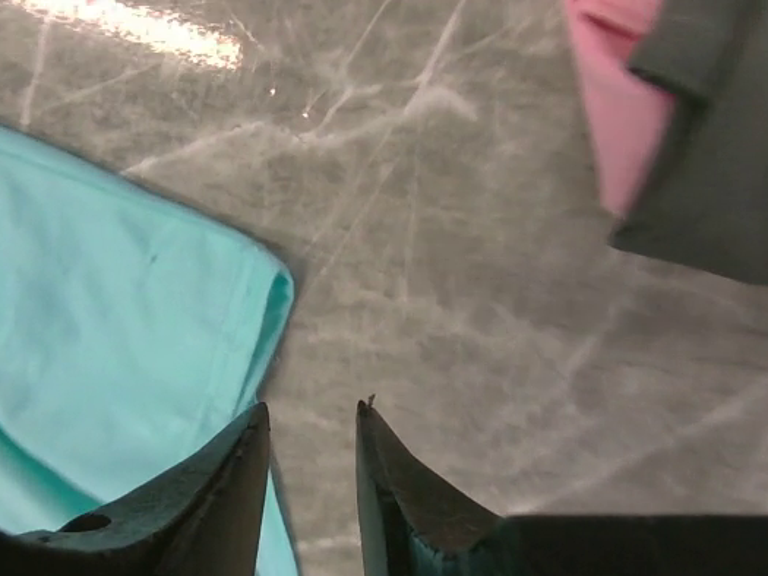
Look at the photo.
**In this photo, is the dark grey shirt located at column 729, row 146 on the right or the left side of the gripper? Return JSON.**
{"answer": "right"}

**Should the gripper move right or left so that it ends up closer to the pink shirt located at column 619, row 103? Return JSON.**
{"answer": "right"}

